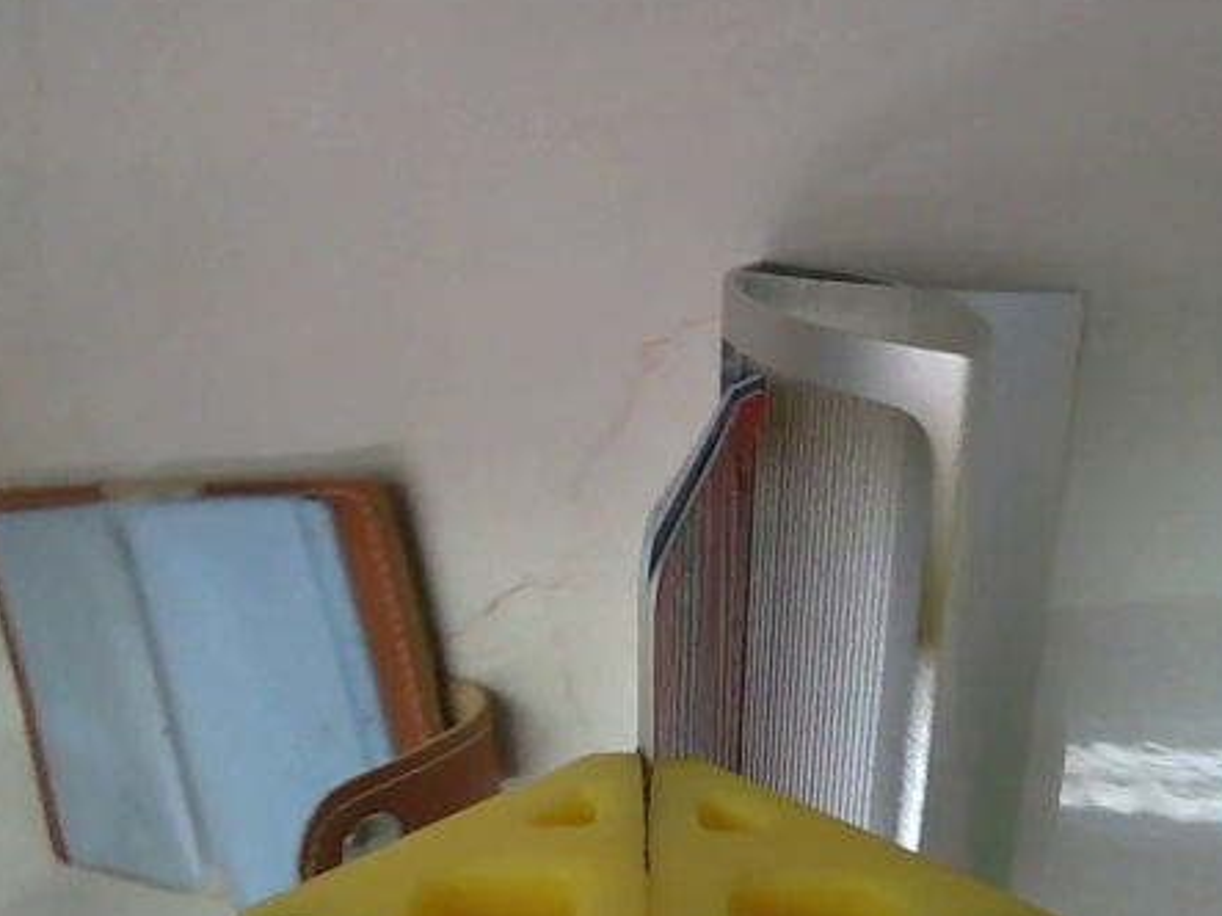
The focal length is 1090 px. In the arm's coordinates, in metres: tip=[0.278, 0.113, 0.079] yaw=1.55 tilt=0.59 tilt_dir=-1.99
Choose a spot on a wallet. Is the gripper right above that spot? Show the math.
Wallet: at (241, 718)
Where the gripper would land: (866, 608)
Offset right in the picture ~ -0.142 m
Offset up in the picture ~ -0.064 m
Picture right, in the arm's axes = (cos(yaw), sin(yaw)) = (cos(1.55), sin(1.55)) = (0.021, 1.000)
Picture up, in the arm's axes = (-sin(yaw), cos(yaw)) = (-1.000, 0.021)
Move = offset right * picture right + offset up * picture up = -0.142 * (0.021, 1.000) + (-0.064) * (-1.000, 0.021) = (0.061, -0.143) m
Target = tip + move = (0.278, 0.113) + (0.061, -0.143) = (0.339, -0.030) m
Length of the move = sqrt(0.061**2 + (-0.143)**2) = 0.155 m
Lined up (within 0.02 m)? 0.155 >= 0.02, so no
